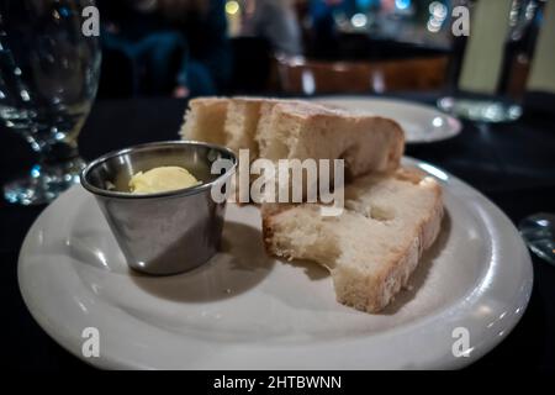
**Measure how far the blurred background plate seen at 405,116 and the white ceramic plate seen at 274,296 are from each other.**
About 8.5 inches

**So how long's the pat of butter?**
About 1.1 inches

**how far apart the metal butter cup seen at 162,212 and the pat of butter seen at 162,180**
About 0.6 inches

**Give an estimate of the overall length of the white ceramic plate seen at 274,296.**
About 6.8 inches

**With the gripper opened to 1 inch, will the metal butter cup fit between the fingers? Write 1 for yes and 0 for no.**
0

